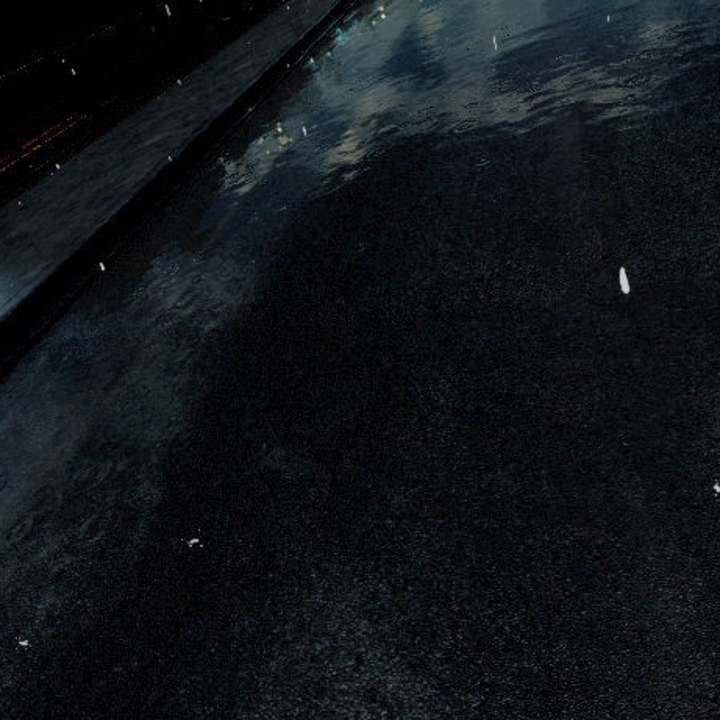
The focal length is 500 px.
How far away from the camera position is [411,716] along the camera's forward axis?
1.83m

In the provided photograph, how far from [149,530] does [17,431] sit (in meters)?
2.07

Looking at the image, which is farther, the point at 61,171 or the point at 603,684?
the point at 61,171

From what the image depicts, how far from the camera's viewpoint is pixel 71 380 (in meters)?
4.34

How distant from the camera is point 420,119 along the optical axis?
5.79 metres

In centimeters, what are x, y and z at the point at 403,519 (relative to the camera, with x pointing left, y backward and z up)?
(-19, -233, -70)

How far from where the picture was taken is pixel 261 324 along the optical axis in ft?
12.7

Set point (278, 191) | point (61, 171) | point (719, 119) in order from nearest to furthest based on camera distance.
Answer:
point (719, 119)
point (278, 191)
point (61, 171)

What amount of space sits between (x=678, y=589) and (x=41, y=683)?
2.71 metres

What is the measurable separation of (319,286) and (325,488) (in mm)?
1845

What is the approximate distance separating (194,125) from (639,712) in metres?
10.3

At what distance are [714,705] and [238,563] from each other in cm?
184

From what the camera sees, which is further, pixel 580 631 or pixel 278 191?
pixel 278 191

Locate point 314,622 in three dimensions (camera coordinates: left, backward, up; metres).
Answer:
(0.19, -2.16, -1.06)

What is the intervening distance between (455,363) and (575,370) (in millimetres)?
624

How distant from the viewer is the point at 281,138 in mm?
7354

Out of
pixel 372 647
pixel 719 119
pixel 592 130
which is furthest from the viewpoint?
pixel 592 130

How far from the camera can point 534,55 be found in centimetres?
594

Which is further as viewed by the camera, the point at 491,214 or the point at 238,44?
the point at 238,44

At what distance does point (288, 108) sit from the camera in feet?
28.1

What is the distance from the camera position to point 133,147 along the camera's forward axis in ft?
32.4

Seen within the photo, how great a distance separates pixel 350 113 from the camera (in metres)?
6.99

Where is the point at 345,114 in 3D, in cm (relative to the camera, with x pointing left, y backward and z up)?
(22, -702, 362)
